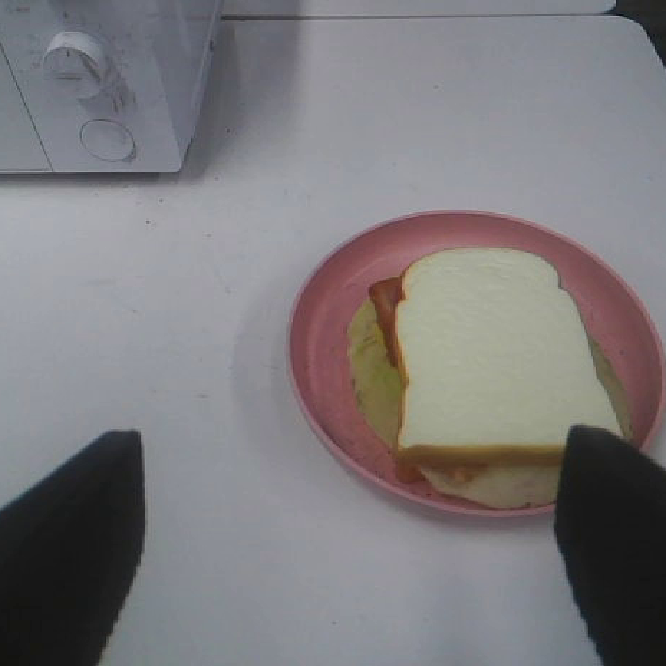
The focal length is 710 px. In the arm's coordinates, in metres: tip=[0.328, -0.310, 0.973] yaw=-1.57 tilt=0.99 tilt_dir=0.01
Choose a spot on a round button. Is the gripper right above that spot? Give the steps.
Round button: pixel (108, 139)
Spot straight below the gripper: below the picture
Offset right in the picture ≈ -0.163 m
Offset up in the picture ≈ 0.334 m
Picture right, in the arm's axes = (cos(yaw), sin(yaw)) = (cos(-1.57), sin(-1.57)) = (0.001, -1.000)
Picture up, in the arm's axes = (-sin(yaw), cos(yaw)) = (1.000, 0.001)
Move = offset right × picture right + offset up × picture up = -0.163 × (0.001, -1.000) + 0.334 × (1.000, 0.001) = (0.334, 0.163) m
Goal = tip + move = (0.328, -0.310) + (0.334, 0.163) = (0.662, -0.147) m
Length of the move = √(0.334² + 0.163²) = 0.372 m
Lined up (within 0.02 m)? 0.372 ≥ 0.02, so no
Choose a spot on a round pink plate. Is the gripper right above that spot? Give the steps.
Round pink plate: pixel (322, 287)
Spot straight below the gripper: below the picture
Offset right in the picture ≈ -0.014 m
Offset up in the picture ≈ 0.217 m
Picture right, in the arm's axes = (cos(yaw), sin(yaw)) = (cos(-1.57), sin(-1.57)) = (0.001, -1.000)
Picture up, in the arm's axes = (-sin(yaw), cos(yaw)) = (1.000, 0.001)
Move = offset right × picture right + offset up × picture up = -0.014 × (0.001, -1.000) + 0.217 × (1.000, 0.001) = (0.217, 0.014) m
Goal = tip + move = (0.328, -0.310) + (0.217, 0.014) = (0.545, -0.296) m
Length of the move = √(0.217² + 0.014²) = 0.217 m
Lined up (within 0.02 m)? 0.217 ≥ 0.02, so no
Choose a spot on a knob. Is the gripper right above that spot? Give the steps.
Knob: pixel (78, 58)
Spot straight below the gripper: below the picture
Offset right in the picture ≈ -0.159 m
Offset up in the picture ≈ 0.322 m
Picture right, in the arm's axes = (cos(yaw), sin(yaw)) = (cos(-1.57), sin(-1.57)) = (0.001, -1.000)
Picture up, in the arm's axes = (-sin(yaw), cos(yaw)) = (1.000, 0.001)
Move = offset right × picture right + offset up × picture up = -0.159 × (0.001, -1.000) + 0.322 × (1.000, 0.001) = (0.322, 0.159) m
Goal = tip + move = (0.328, -0.310) + (0.322, 0.159) = (0.650, -0.151) m
Length of the move = √(0.322² + 0.159²) = 0.359 m
Lined up (within 0.02 m)? 0.359 ≥ 0.02, so no
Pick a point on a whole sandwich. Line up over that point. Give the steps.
Whole sandwich: pixel (490, 358)
Spot straight below the gripper: below the picture
Offset right in the picture ≈ 0.075 m
Offset up in the picture ≈ 0.144 m
Picture right, in the arm's axes = (cos(yaw), sin(yaw)) = (cos(-1.57), sin(-1.57)) = (0.001, -1.000)
Picture up, in the arm's axes = (-sin(yaw), cos(yaw)) = (1.000, 0.001)
Move = offset right × picture right + offset up × picture up = 0.075 × (0.001, -1.000) + 0.144 × (1.000, 0.001) = (0.144, -0.075) m
Goal = tip + move = (0.328, -0.310) + (0.144, -0.075) = (0.472, -0.385) m
Length of the move = √(0.144² + (-0.075)²) = 0.162 m
Lined up already (within 0.02 m)? 0.162 ≥ 0.02, so no
